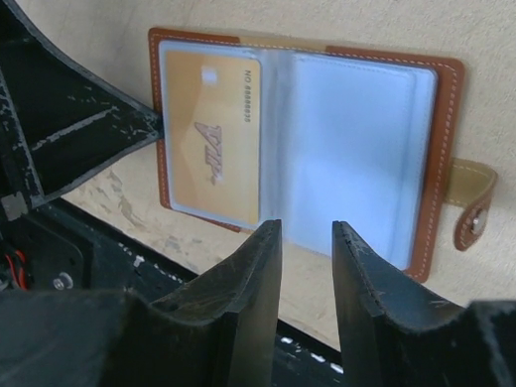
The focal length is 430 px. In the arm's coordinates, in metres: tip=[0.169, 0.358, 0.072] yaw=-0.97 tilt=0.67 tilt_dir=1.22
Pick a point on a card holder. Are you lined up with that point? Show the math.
Card holder: at (356, 165)
Spot straight below the gripper: (355, 187)
Error right in the picture ≈ 0.000 m
Error up in the picture ≈ 0.011 m
Picture right, in the arm's axes = (cos(yaw), sin(yaw)) = (cos(-0.97), sin(-0.97)) = (0.565, -0.825)
Picture up, in the arm's axes = (-sin(yaw), cos(yaw)) = (0.825, 0.565)
Move = error right × picture right + error up × picture up = 0.000 × (0.565, -0.825) + 0.011 × (0.825, 0.565) = (0.009, 0.006) m
Target = tip + move = (0.169, 0.358) + (0.009, 0.006) = (0.178, 0.364) m
Length of the move = √(0.009² + 0.006²) = 0.011 m
Lined up (within 0.02 m)? 0.011 < 0.02, so yes
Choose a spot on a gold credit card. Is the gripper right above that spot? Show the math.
Gold credit card: at (213, 92)
Spot straight below the gripper: (355, 187)
Error right in the picture ≈ -0.073 m
Error up in the picture ≈ 0.039 m
Picture right, in the arm's axes = (cos(yaw), sin(yaw)) = (cos(-0.97), sin(-0.97)) = (0.565, -0.825)
Picture up, in the arm's axes = (-sin(yaw), cos(yaw)) = (0.825, 0.565)
Move = error right × picture right + error up × picture up = -0.073 × (0.565, -0.825) + 0.039 × (0.825, 0.565) = (-0.009, 0.082) m
Target = tip + move = (0.169, 0.358) + (-0.009, 0.082) = (0.160, 0.440) m
Length of the move = √((-0.009)² + 0.082²) = 0.082 m
Lined up (within 0.02 m)? 0.082 ≥ 0.02, so no
